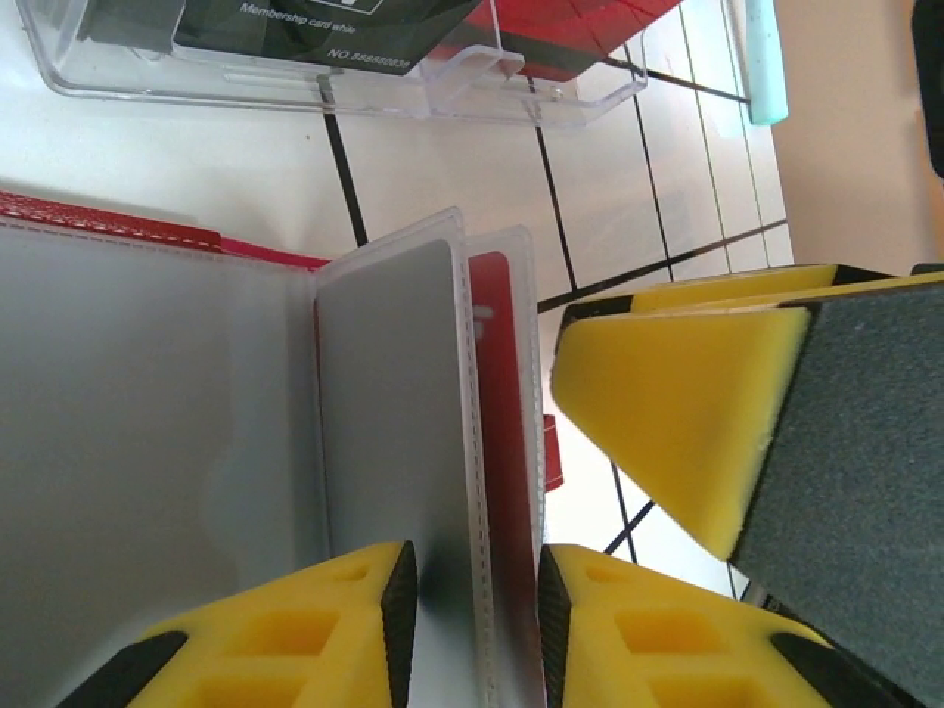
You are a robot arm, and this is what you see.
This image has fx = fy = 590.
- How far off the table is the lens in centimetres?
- 11.7 cm.
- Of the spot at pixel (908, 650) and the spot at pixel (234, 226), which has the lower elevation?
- The spot at pixel (234, 226).
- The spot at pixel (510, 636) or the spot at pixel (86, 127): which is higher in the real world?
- The spot at pixel (510, 636).
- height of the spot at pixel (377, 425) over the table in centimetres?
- 3.3 cm.
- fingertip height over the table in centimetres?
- 5.3 cm.
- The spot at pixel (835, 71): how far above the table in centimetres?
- 4.7 cm.
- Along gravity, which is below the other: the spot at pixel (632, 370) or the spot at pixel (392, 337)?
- The spot at pixel (392, 337).
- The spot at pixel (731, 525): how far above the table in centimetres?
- 9.1 cm.
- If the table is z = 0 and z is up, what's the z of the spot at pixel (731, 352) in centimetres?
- 9.4 cm.
